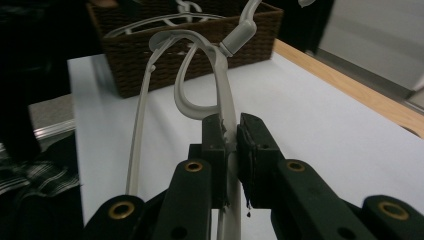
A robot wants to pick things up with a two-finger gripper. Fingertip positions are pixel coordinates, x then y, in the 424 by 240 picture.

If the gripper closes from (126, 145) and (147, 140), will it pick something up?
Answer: Yes

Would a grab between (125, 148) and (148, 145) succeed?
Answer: Yes

